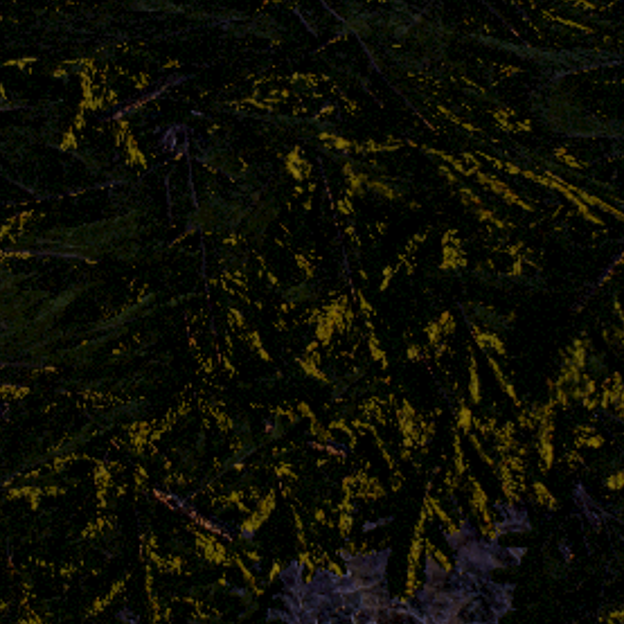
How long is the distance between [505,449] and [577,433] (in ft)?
1.00

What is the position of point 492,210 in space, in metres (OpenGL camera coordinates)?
(0.18, 0.11, -0.78)

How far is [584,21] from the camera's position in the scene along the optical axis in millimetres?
1412

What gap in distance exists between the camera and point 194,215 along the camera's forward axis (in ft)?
5.27

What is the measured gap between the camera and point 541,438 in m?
3.05

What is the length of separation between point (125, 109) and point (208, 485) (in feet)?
2.45

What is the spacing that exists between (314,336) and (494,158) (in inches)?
32.9

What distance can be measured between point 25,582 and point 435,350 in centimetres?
227

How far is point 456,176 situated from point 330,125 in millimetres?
150

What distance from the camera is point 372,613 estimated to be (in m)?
4.13

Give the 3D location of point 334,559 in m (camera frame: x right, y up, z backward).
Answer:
(0.06, -1.03, -3.46)

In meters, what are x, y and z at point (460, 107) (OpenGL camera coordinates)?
(0.21, 0.30, -1.06)

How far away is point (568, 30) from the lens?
1.36 metres

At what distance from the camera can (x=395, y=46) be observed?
110 cm

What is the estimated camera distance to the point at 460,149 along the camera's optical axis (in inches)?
35.4

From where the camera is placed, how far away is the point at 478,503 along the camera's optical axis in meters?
3.79

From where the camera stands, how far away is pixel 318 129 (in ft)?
2.47

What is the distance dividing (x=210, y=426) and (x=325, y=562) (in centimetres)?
222
